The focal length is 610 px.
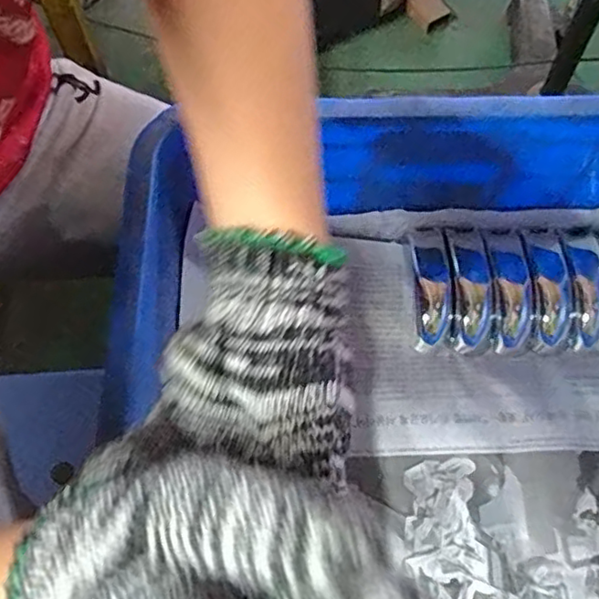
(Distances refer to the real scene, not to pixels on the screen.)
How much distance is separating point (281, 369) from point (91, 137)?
307 mm

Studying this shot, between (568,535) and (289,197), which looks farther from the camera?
(568,535)

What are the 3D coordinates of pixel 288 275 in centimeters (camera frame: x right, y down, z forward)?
(-0.5, -1.0, 25.6)

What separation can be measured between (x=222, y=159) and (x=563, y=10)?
1.230m

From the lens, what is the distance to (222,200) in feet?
0.899

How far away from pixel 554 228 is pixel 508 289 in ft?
0.224

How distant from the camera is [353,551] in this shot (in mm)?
144

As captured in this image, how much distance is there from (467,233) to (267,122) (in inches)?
11.83

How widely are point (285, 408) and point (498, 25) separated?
126.2 cm

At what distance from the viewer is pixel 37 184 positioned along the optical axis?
0.436m

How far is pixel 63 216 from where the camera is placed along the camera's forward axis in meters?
0.459

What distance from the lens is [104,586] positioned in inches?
6.37

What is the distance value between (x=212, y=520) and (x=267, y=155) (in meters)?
0.159

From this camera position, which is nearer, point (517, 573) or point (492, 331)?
point (517, 573)

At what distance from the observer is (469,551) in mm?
445

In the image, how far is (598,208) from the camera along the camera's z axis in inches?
19.79

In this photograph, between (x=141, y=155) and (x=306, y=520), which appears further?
(x=141, y=155)

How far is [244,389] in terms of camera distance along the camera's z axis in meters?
0.249

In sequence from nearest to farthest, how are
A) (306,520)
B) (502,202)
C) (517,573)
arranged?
1. (306,520)
2. (517,573)
3. (502,202)

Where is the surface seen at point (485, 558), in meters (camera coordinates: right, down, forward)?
(0.134, 0.186, 0.441)

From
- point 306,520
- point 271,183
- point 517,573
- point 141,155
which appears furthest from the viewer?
point 517,573

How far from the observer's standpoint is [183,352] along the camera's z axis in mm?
264

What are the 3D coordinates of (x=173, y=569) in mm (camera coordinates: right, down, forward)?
(-34, 73, 167)
